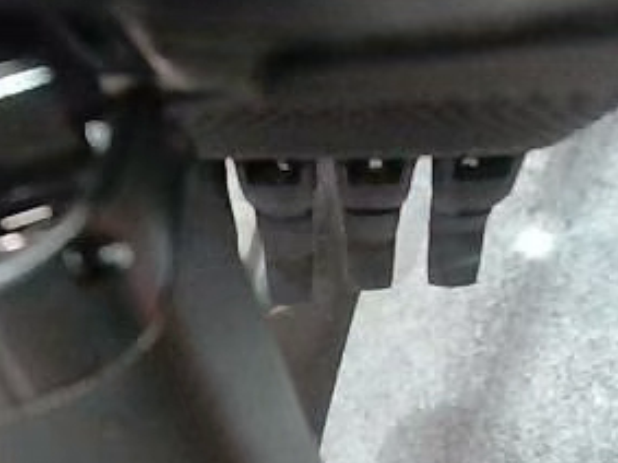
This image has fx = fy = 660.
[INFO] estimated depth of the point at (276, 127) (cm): 6.4
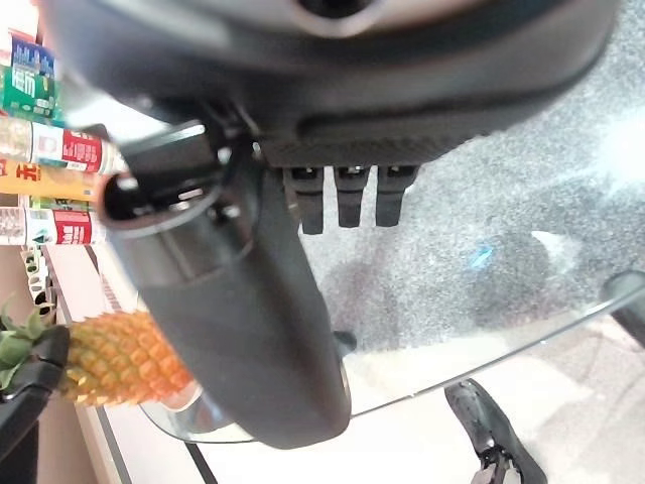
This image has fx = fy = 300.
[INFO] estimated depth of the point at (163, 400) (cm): 27.8
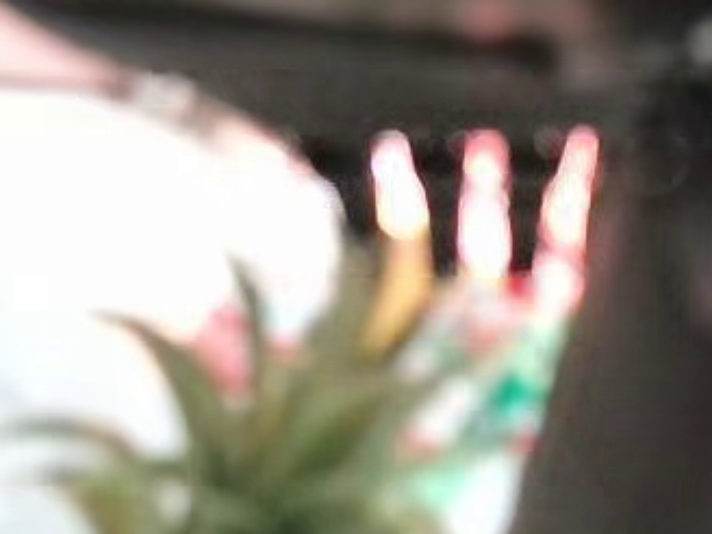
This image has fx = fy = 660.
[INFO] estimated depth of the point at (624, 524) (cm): 6.7
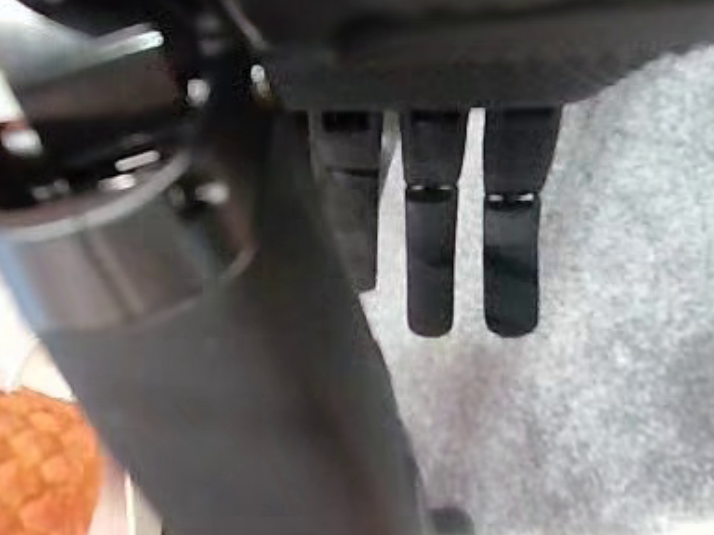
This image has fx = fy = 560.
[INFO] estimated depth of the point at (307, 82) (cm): 5.8
